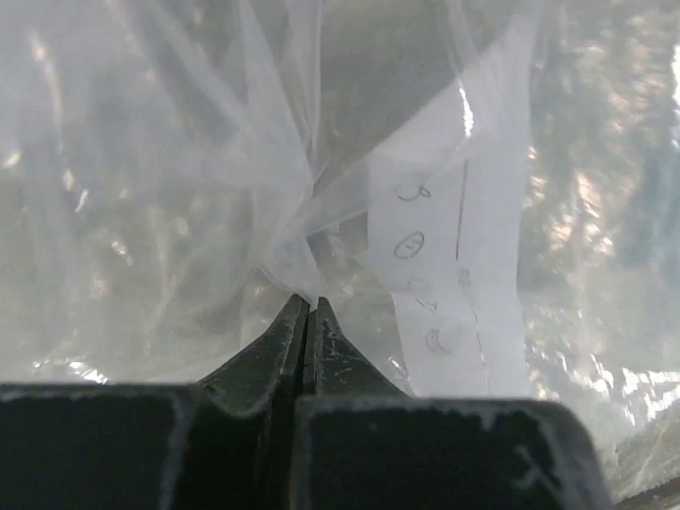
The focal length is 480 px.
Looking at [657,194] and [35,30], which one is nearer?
[35,30]

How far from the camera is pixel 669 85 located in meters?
0.168

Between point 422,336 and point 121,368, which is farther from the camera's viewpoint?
point 422,336

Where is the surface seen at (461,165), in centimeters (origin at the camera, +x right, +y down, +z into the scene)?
(4.1, -3.0, 16.0)

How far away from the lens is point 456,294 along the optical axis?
0.592 ft

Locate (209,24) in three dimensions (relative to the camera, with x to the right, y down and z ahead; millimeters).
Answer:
(-35, -62, 125)

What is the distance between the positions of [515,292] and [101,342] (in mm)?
155

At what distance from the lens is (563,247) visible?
0.620 ft

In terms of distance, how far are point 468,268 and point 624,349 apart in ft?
0.335

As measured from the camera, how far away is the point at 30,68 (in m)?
0.119

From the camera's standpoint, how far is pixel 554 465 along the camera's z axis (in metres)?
0.031

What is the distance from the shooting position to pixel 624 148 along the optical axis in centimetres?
17.4

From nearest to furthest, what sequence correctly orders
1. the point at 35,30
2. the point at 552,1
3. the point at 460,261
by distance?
the point at 35,30 → the point at 552,1 → the point at 460,261

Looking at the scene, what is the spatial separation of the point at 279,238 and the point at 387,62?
64mm

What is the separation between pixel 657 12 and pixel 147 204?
17.5 centimetres

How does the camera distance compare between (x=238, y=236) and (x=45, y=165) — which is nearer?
(x=45, y=165)

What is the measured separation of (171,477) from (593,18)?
175 millimetres

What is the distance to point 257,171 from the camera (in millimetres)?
145

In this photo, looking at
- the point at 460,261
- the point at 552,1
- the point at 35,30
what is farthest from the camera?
the point at 460,261

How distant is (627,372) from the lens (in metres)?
0.227

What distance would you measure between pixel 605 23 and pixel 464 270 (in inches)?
3.67

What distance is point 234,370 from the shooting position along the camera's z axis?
87 mm

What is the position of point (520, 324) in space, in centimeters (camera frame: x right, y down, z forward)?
(7.5, 2.9, 19.9)
